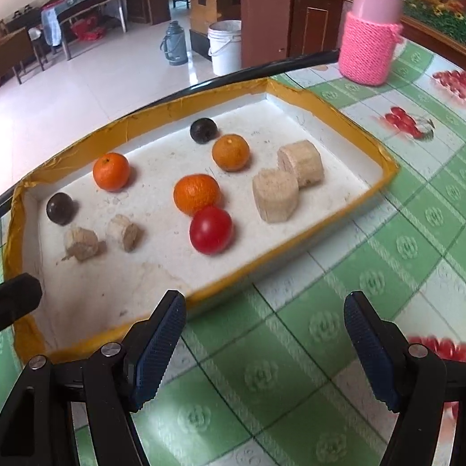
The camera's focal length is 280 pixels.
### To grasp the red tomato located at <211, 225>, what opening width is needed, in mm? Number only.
29

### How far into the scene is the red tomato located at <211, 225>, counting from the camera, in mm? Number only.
175

